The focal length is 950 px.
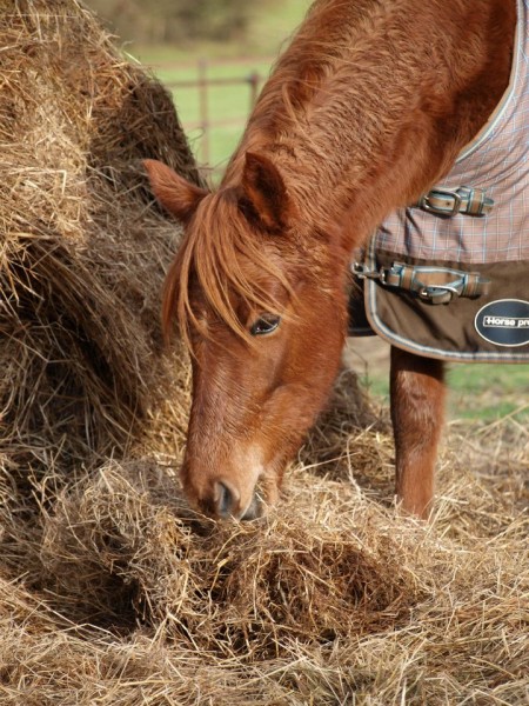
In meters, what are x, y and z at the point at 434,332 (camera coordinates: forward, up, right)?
(3.47, 0.08, 0.62)

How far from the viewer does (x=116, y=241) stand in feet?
13.3

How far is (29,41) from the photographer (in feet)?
12.9

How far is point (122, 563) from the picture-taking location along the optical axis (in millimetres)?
3207

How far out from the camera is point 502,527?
4.00 m

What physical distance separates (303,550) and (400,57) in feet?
5.40

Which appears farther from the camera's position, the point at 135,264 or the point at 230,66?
the point at 230,66

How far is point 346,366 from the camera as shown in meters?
5.00

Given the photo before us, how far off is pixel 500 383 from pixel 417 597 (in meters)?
3.60

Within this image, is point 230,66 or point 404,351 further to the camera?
point 230,66

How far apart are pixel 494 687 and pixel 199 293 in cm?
142

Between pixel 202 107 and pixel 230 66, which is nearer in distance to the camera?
pixel 202 107

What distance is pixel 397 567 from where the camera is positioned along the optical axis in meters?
3.01

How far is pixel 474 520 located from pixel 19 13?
286cm

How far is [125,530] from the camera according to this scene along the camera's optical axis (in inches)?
124

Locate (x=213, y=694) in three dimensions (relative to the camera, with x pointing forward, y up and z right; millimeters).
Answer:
(2689, -969, -145)

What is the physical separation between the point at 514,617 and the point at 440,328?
3.46ft

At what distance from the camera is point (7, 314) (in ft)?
12.6

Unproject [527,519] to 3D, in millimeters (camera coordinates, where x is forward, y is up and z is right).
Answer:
(3838, -673, 1064)

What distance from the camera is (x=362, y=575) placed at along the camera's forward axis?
300 centimetres

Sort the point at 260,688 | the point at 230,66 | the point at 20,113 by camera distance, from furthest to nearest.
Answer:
the point at 230,66 → the point at 20,113 → the point at 260,688

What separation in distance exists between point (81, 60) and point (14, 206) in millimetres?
973

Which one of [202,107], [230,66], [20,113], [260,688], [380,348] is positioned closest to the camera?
[260,688]
